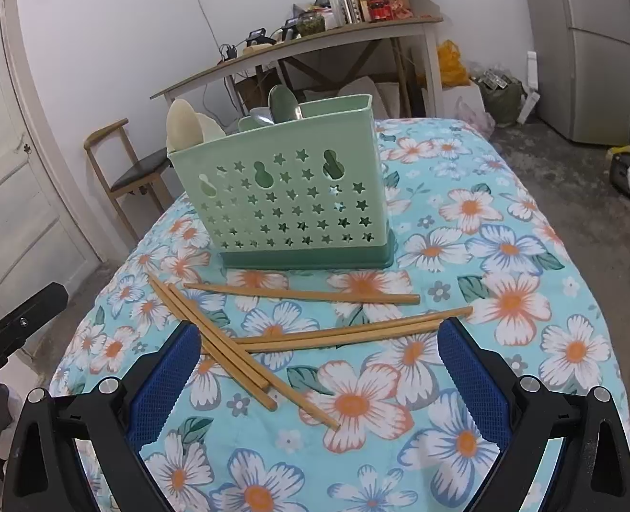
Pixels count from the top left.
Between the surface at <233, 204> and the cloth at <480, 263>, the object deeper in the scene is the surface at <233, 204>.
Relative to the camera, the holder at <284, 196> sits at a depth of 23.9 cm.
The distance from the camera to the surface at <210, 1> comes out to 166.9 cm.
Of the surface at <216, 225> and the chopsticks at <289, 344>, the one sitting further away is the surface at <216, 225>.
